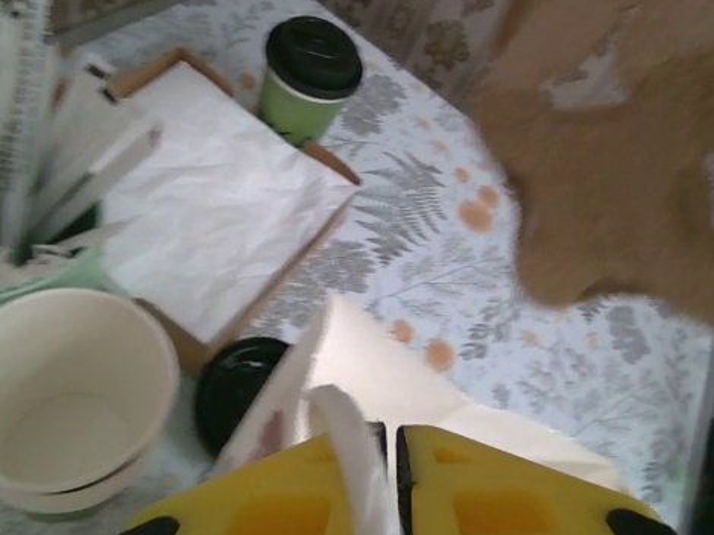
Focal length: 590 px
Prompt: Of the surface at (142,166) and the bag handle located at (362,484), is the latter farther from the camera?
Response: no

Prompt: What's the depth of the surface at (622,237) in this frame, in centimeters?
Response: Somewhere near 12.5 centimeters.

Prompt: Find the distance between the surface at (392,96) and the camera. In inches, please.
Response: About 27.0 inches.

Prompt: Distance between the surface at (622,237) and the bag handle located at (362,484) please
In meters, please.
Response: I get 0.084 meters.

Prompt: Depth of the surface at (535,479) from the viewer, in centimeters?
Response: Close to 7.2 centimeters.

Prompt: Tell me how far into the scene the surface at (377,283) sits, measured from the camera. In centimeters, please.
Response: Its depth is about 53.9 centimeters.

